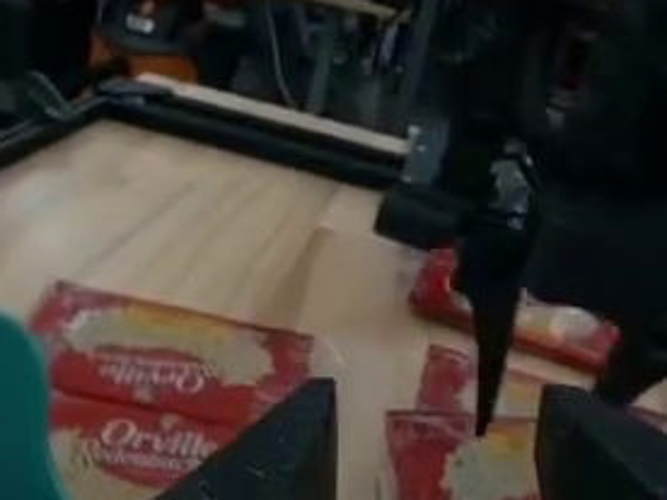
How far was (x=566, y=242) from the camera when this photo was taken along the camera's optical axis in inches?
9.98

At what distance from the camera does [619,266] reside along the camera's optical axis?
0.252m

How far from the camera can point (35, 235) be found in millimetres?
551

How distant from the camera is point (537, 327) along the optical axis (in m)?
0.547

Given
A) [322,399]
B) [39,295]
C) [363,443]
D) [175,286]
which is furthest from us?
[175,286]

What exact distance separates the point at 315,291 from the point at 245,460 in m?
0.480

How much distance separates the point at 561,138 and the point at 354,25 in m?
3.066

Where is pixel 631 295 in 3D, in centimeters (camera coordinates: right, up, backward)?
(10.0, -1.5, -25.5)

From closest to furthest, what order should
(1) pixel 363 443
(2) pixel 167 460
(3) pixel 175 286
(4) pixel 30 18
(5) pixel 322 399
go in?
(5) pixel 322 399
(2) pixel 167 460
(1) pixel 363 443
(3) pixel 175 286
(4) pixel 30 18

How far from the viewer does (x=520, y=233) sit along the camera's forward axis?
0.307m

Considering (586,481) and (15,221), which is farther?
(15,221)

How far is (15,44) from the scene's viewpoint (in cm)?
285.6

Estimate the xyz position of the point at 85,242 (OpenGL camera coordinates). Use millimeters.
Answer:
(-172, 4, -559)

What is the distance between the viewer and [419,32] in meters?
2.916

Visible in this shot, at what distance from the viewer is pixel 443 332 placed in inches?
21.34

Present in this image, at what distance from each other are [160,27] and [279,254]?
2.557 metres

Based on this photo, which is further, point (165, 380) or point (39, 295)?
point (39, 295)

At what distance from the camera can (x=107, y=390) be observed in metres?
0.399

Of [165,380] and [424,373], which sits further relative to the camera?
[424,373]

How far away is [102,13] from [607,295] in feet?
10.124

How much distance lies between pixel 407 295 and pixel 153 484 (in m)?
0.277

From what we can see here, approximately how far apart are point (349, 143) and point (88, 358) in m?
0.450

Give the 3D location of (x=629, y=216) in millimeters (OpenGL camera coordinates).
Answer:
(98, 11, -254)
